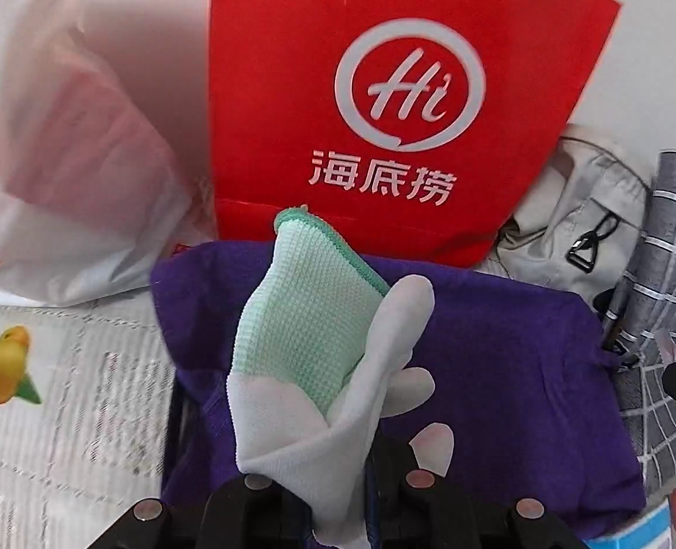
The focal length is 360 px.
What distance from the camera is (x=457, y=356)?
25.3 centimetres

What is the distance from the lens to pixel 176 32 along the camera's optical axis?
0.724 ft

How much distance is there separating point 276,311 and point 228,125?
15.5 centimetres

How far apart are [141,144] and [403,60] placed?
15.9 cm

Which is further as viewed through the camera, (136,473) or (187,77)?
(187,77)

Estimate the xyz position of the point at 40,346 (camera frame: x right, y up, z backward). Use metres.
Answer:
(-0.215, -0.044, -0.189)

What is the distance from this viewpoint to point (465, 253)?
0.934ft

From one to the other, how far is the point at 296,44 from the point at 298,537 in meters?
0.202

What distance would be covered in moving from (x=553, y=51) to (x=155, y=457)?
334 millimetres

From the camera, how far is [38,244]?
14.6cm

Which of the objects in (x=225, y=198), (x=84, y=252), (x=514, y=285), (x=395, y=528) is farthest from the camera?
(x=514, y=285)

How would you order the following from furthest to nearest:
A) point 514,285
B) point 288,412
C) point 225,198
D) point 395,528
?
point 514,285
point 225,198
point 288,412
point 395,528

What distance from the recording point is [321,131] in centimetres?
20.2

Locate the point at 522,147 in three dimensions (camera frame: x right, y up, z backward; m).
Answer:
(0.121, 0.088, -0.206)

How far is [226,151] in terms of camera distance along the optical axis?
0.696ft

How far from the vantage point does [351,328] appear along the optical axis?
0.103 m

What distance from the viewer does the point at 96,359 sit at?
0.649 feet

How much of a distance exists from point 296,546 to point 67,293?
223mm

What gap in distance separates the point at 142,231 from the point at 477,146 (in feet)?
0.734

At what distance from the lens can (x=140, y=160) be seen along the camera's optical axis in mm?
191

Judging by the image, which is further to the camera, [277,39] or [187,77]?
[187,77]

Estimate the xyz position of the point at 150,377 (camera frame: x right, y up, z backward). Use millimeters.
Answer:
(-122, -63, -202)

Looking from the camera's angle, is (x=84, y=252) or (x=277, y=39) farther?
(x=84, y=252)
